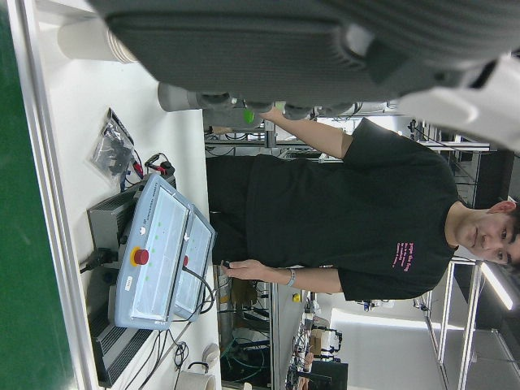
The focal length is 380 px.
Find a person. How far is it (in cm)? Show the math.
Location: (348, 218)
Opposite edges: (352, 300), (373, 123)
Span in the image = √((373 - 352)² + (300 - 123)²) = 178 px
Real span ≈ 54.1 cm
Depth = focal length · real span / span in the image = 380 · 54.1 / 178 = 115.5 cm
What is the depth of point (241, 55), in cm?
8.7
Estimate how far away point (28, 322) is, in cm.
24.9
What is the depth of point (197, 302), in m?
1.043
